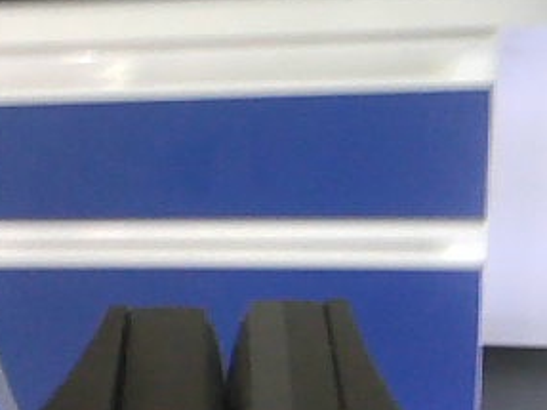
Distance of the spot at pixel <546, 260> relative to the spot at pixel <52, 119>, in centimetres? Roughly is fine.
Between the spot at pixel <52, 119> and the spot at pixel <546, 260>, the distance is 70 cm.

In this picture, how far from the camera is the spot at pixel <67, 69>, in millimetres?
The estimated depth of the spot at pixel <67, 69> from the camera is 586 mm.

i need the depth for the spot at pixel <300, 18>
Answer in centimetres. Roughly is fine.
In this image, the depth of the spot at pixel <300, 18> is roughly 53 cm.

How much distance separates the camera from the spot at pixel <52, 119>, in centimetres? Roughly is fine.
Measured from the camera, the spot at pixel <52, 119> is 61 cm away.

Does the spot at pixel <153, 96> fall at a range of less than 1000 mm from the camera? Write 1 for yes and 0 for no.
1

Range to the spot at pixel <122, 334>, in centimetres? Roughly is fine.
From the viewpoint of this photo, the spot at pixel <122, 334> is 11 cm away.

